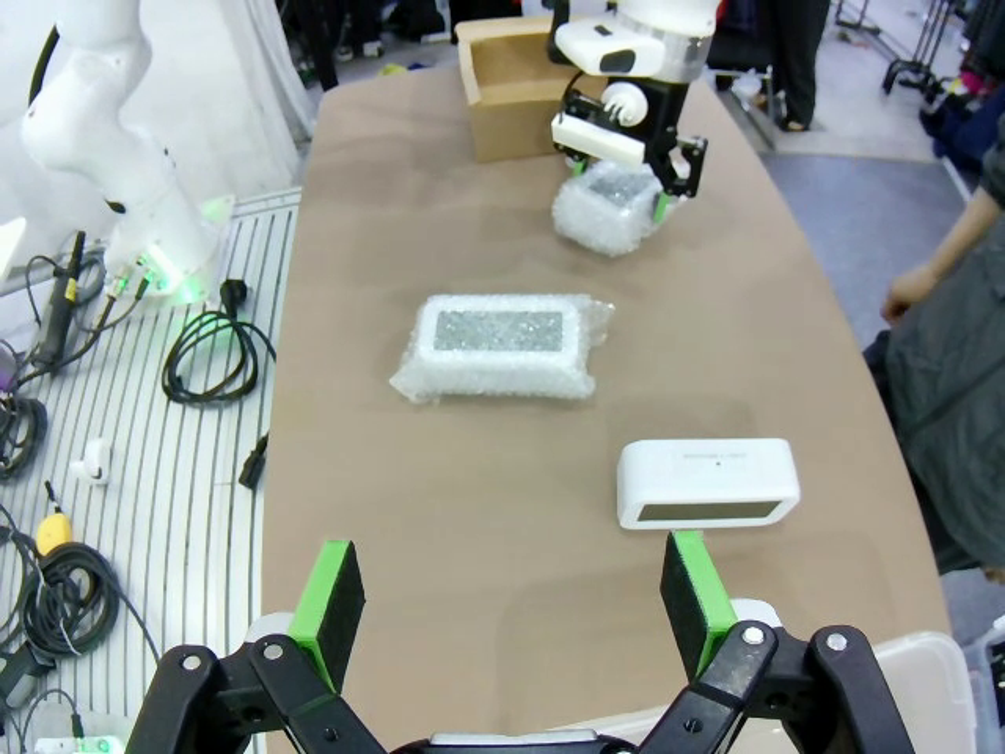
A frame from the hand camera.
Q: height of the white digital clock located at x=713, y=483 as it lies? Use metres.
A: 0.072
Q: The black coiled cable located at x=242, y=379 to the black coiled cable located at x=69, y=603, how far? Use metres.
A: 0.384
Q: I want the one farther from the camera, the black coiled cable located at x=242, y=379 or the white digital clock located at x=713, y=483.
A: black coiled cable
